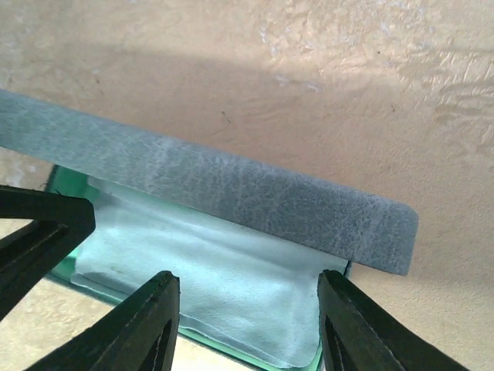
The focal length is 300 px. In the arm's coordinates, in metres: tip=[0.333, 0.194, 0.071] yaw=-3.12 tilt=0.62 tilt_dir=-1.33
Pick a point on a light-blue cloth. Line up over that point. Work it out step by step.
Light-blue cloth: pixel (249, 281)
Going straight down, the gripper lands at: (268, 267)
Error right in the image ≈ -0.009 m
Error up in the image ≈ -0.008 m
Image right, in the arm's axes = (cos(yaw), sin(yaw)) = (cos(-3.12), sin(-3.12)) = (-1.000, -0.022)
Image up, in the arm's axes = (-sin(yaw), cos(yaw)) = (0.022, -1.000)
Move = error right × image right + error up × image up = -0.009 × (-1.000, -0.022) + (-0.008) × (0.022, -1.000) = (0.009, 0.008) m
New position = tip + move = (0.333, 0.194) + (0.009, 0.008) = (0.342, 0.202) m
Length of the move = √(0.009² + 0.008²) = 0.012 m
Lined up to begin with (within 0.02 m)? 0.012 < 0.02, so yes
